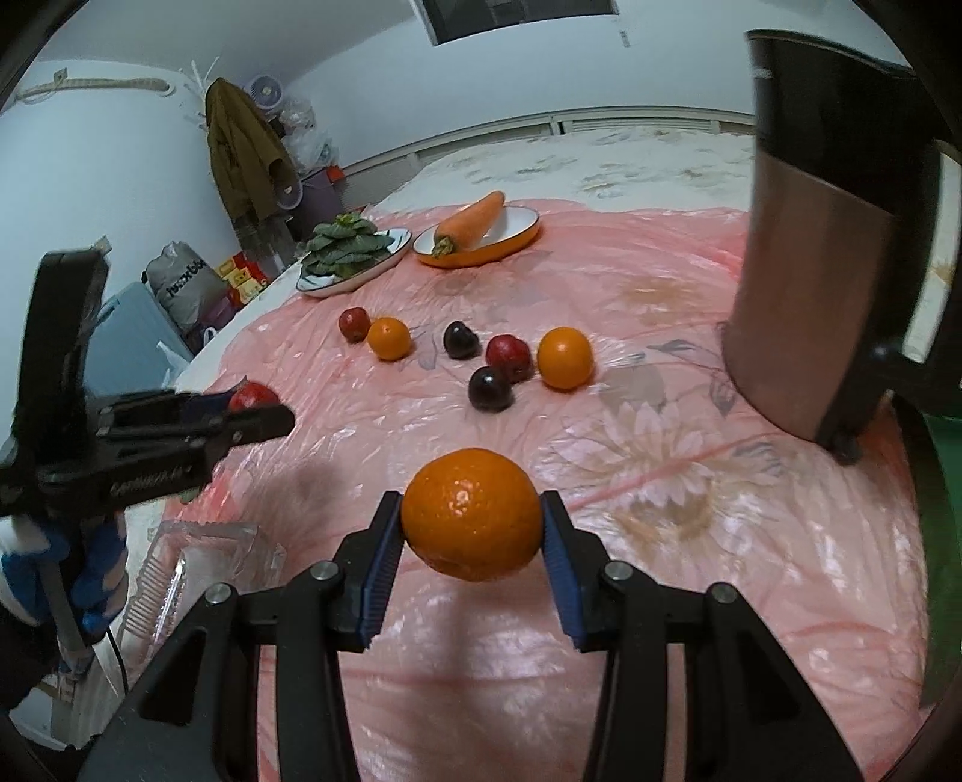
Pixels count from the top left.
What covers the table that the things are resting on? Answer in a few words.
A pink plastic sheet
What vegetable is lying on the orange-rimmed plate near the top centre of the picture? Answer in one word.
Carrot
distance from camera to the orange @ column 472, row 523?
3.7 inches
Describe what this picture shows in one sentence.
A gripper holds an orange above a table covered in pink plastic, with small fruits, two plates of vegetables and a large jug on it, while another gripper at the left holds a red fruit.
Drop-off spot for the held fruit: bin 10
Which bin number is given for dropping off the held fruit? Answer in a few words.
Bin 10
